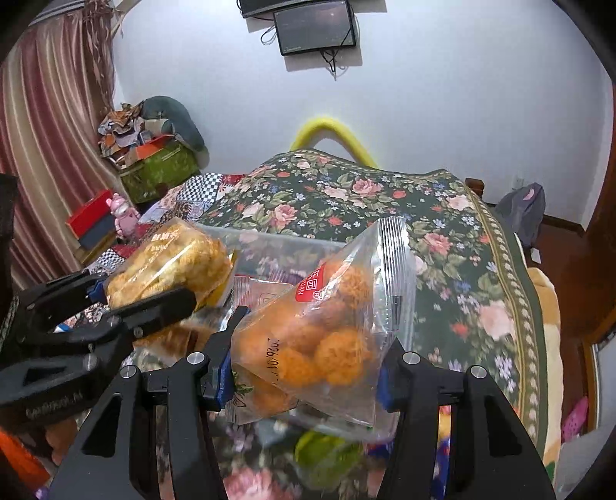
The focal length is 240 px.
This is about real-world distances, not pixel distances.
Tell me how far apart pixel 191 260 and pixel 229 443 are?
6.72 inches

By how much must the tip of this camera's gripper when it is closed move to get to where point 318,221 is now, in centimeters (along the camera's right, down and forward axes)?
(2.7, -9.3, 26.3)

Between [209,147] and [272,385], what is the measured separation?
5.797ft

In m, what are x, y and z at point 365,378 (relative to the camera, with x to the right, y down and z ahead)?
(0.022, 0.041, 0.070)

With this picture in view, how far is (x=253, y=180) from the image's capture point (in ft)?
1.74

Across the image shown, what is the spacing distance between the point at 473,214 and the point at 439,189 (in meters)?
0.11

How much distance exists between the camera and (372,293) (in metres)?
0.08

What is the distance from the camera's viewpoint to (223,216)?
1.509ft

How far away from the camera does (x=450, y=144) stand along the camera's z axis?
40.52 inches

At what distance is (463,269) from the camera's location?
278 millimetres

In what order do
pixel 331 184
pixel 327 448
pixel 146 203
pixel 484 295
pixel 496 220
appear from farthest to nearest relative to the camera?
pixel 146 203, pixel 331 184, pixel 496 220, pixel 484 295, pixel 327 448

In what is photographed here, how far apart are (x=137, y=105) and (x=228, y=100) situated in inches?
30.80

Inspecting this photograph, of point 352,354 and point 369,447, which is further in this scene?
point 369,447

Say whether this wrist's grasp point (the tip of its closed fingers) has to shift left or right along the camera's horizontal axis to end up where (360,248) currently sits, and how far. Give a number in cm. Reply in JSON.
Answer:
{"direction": "right", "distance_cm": 2.0}

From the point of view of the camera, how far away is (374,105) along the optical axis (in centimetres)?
104.1

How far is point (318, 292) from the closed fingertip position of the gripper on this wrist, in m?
0.06

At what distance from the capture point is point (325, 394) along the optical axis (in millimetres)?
73

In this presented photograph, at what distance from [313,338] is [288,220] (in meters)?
0.33

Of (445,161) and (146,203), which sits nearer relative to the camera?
(445,161)

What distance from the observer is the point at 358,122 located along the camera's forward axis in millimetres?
1139

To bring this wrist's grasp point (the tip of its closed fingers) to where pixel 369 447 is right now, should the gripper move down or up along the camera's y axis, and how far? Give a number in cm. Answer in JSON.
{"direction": "down", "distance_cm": 11.6}

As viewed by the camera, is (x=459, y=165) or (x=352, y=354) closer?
(x=352, y=354)

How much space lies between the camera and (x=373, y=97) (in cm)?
101.2

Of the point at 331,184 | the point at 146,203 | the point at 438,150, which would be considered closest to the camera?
the point at 331,184

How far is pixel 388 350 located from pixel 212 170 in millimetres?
1841

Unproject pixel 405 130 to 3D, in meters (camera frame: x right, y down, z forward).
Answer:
(0.565, -0.683, 1.078)

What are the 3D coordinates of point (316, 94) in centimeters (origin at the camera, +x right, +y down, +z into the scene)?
(8.3, -87.9, 108.6)
